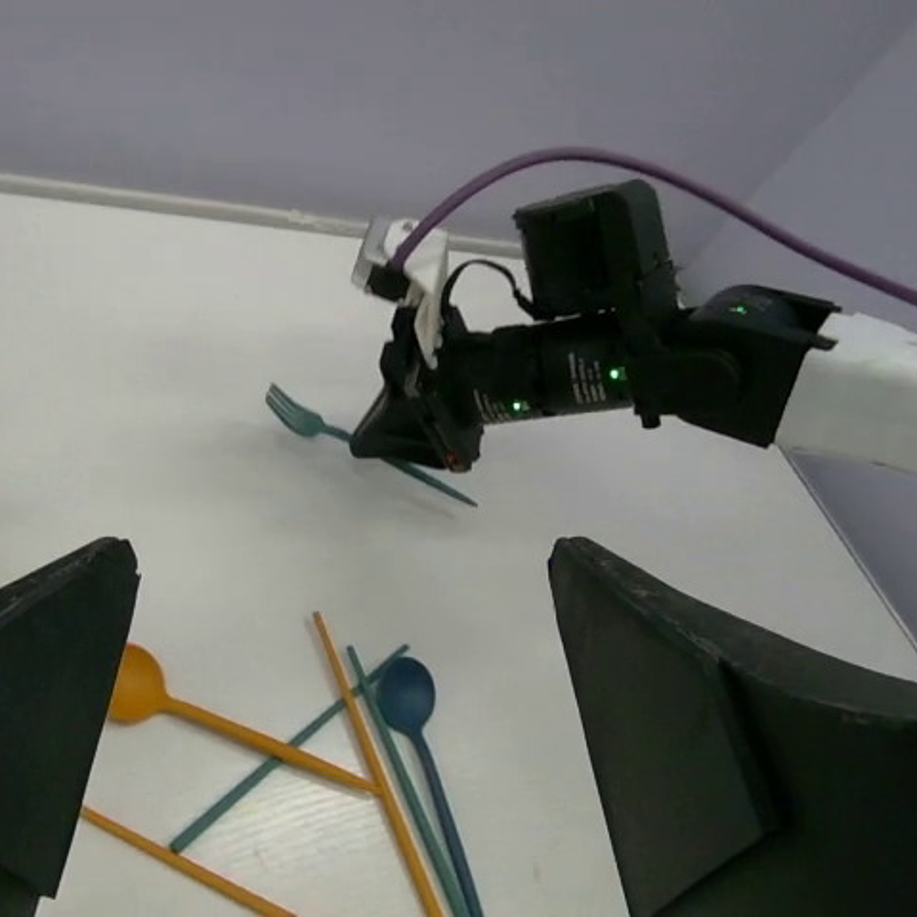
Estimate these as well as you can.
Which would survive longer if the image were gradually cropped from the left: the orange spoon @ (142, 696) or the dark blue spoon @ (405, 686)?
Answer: the dark blue spoon
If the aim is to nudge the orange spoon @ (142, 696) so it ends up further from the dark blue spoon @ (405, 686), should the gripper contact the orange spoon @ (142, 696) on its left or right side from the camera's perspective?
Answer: right
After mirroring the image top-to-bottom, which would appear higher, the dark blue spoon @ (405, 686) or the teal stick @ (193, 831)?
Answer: the teal stick
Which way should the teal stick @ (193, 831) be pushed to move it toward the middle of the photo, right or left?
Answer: right
